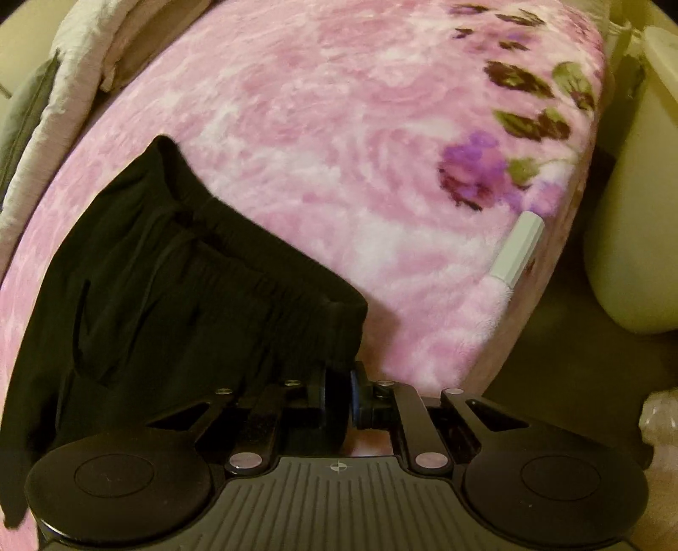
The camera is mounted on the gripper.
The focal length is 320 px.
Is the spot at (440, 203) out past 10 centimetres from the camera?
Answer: yep
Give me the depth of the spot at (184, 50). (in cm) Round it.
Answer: around 42 centimetres
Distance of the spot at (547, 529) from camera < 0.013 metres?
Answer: nope
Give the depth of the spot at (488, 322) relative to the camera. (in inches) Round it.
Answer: around 6 inches
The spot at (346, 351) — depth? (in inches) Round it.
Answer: around 6 inches
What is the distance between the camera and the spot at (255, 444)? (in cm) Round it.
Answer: around 6 centimetres
